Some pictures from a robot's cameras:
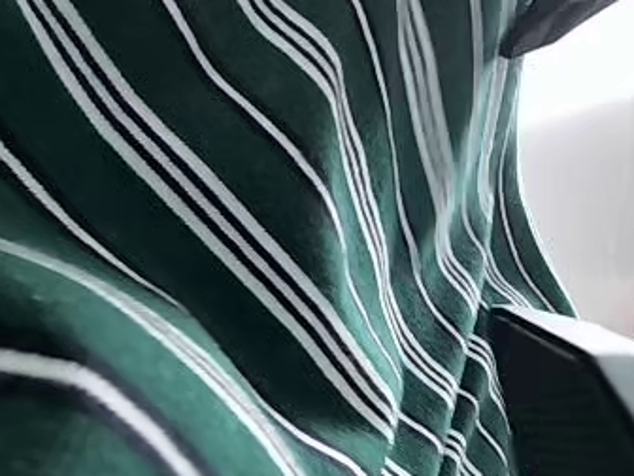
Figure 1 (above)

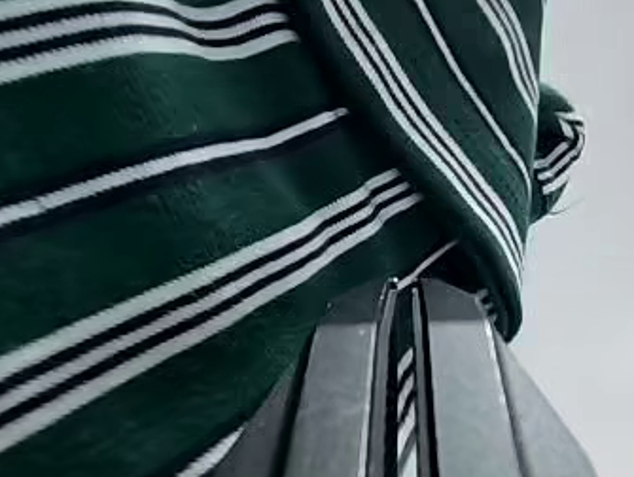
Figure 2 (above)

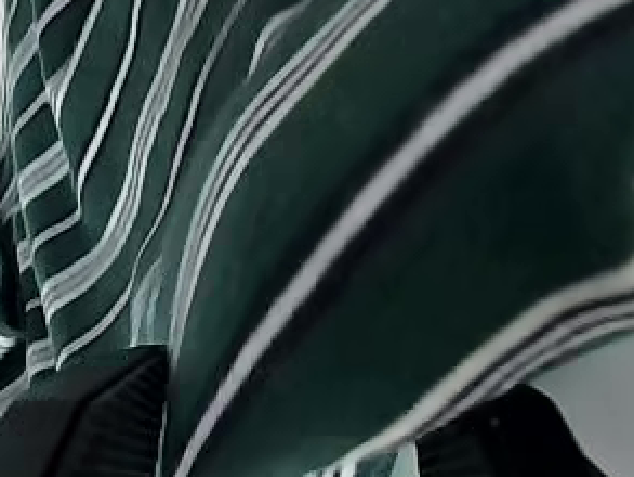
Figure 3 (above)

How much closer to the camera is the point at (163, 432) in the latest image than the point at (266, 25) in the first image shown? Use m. 0.040 meters.
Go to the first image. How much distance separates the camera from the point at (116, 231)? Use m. 0.100 meters.
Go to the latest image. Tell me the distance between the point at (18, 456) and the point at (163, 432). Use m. 0.026 meters.
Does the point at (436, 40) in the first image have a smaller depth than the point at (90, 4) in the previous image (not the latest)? No.
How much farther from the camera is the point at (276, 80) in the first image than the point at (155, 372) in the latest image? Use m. 0.037 meters.
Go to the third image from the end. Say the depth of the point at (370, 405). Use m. 0.129 meters.
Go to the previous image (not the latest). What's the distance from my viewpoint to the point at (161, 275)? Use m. 0.088 meters.
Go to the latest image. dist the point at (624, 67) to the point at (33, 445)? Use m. 0.076 meters.
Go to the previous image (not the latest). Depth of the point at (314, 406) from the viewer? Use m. 0.065 meters.
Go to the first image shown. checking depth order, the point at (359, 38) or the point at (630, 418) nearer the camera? The point at (630, 418).
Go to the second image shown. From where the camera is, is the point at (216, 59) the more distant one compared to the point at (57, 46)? Yes.
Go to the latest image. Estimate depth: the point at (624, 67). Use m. 0.078 meters.
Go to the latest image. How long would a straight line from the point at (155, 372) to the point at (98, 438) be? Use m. 0.017 meters.
